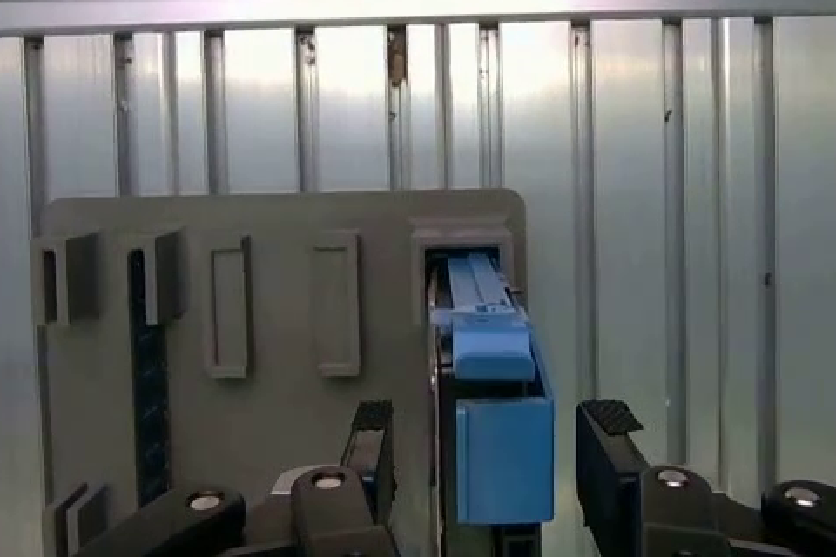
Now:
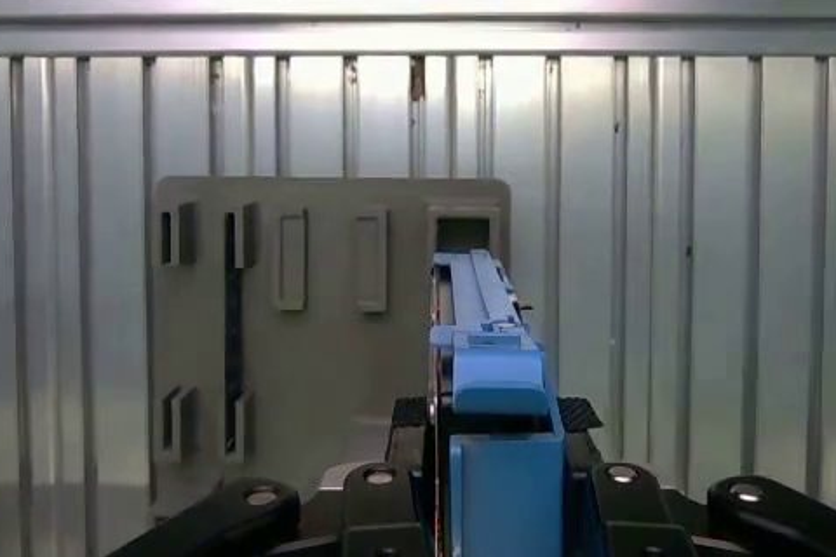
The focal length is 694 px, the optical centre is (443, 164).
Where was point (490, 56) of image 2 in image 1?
[495, 23]
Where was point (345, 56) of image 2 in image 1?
[298, 28]
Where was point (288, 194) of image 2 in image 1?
[223, 217]
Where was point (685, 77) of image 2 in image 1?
[759, 46]
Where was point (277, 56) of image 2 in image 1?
[206, 31]
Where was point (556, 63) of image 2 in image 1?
[584, 31]
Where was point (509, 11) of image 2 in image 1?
out of view
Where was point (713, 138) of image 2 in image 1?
[799, 127]
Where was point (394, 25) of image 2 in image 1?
out of view
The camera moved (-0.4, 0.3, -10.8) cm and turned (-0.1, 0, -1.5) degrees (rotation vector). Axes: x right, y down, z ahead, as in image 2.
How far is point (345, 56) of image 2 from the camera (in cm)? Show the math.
Match in image 1: (298, 28)
Lens distortion: small
Without the rotation = (298, 28) rotated by (0.1, 0, 1.5) degrees = (302, 23)
Shift in x = 302 - 345 = -43 px
Pixels from centre = 302 - 443 = -141 px
Depth = (focal length · move right - pixels from centre · move ahead) / shift = (694 · (-0.4) - (-141) · (-10.8)) / (-43) = (-277.6 - 1522.8) / (-43) = -1800.4 / (-43) = 41.9 cm
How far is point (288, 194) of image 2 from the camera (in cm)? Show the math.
Match in image 1: (223, 217)
Lens distortion: small
Without the rotation = (223, 217) rotated by (0.1, 0, 1.5) degrees = (222, 210)
Shift in x = 222 - 288 = -66 px
Pixels from centre = 222 - 443 = -221 px
Depth = (focal length · move right - pixels from centre · move ahead) / shift = (694 · (-0.4) - (-221) · (-10.8)) / (-66) = (-277.6 - 2386.8) / (-66) = -2664.4 / (-66) = 40.4 cm
